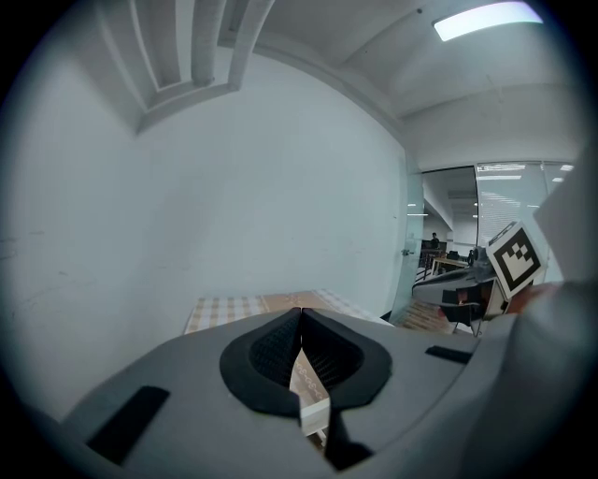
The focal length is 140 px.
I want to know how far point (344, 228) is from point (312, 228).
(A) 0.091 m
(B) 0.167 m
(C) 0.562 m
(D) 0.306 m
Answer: D
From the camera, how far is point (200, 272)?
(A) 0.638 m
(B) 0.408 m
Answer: A
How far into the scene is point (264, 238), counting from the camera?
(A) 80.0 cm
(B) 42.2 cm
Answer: A
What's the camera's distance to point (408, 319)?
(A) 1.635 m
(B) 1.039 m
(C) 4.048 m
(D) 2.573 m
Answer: A
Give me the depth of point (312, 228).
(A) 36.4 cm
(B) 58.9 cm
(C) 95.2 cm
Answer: C
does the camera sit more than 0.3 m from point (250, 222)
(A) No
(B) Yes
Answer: B
